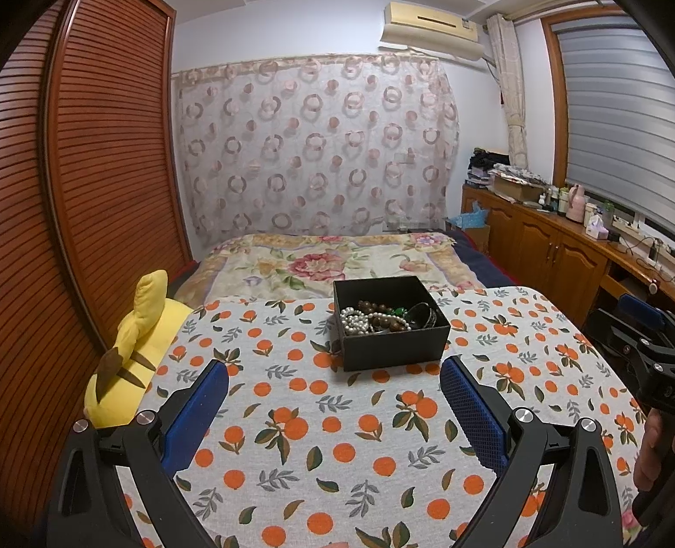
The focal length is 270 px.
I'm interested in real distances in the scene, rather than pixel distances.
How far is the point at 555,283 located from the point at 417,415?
60.19 inches

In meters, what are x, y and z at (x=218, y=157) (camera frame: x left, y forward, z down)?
(0.948, 1.853, -0.947)

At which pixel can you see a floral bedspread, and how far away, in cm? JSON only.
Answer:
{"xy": [327, 264], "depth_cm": 124.1}

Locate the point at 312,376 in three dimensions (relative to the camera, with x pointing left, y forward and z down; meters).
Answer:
(0.029, 0.301, 0.122)

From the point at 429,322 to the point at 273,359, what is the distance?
203 millimetres

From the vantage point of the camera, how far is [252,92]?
1.662 m

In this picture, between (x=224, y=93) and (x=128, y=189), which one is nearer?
(x=128, y=189)

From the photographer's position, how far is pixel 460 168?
6.842 feet

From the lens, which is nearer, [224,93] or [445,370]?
[445,370]

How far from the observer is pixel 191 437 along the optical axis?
6.7 cm

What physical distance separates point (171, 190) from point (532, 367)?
54.98 inches

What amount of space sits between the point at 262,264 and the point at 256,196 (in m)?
1.062

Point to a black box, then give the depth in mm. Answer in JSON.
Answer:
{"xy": [394, 342], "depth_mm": 289}

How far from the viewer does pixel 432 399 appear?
0.857ft

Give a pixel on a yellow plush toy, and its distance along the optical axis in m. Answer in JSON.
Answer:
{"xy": [132, 351], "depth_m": 0.396}

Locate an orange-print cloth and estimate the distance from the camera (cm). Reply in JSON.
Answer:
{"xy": [335, 425], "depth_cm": 24.0}

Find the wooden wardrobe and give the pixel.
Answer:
[75, 208]

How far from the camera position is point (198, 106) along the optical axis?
162.8 cm

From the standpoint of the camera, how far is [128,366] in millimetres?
391

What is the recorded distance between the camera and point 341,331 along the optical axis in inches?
11.89

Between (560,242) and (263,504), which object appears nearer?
(263,504)

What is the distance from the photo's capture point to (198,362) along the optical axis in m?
0.314
